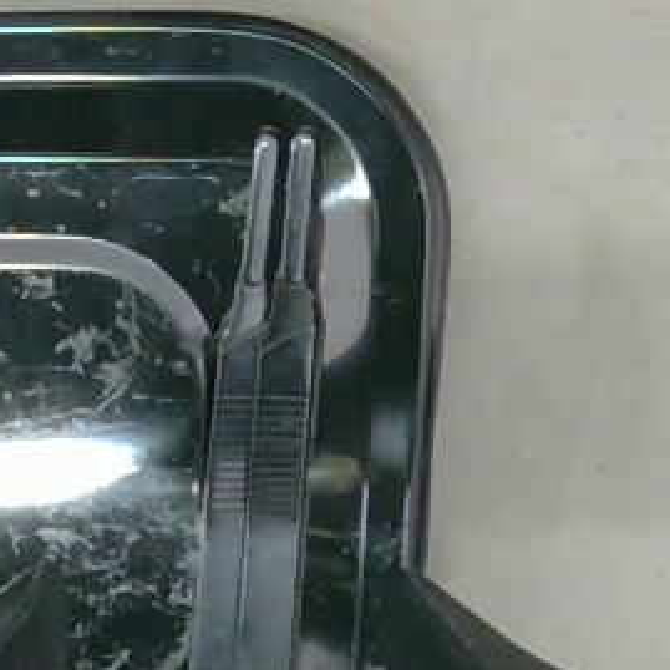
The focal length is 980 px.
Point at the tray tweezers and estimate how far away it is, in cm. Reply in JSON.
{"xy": [257, 484], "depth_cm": 17.9}
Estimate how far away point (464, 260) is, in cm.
16.3
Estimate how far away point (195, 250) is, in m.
0.166
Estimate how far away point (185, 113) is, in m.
0.157
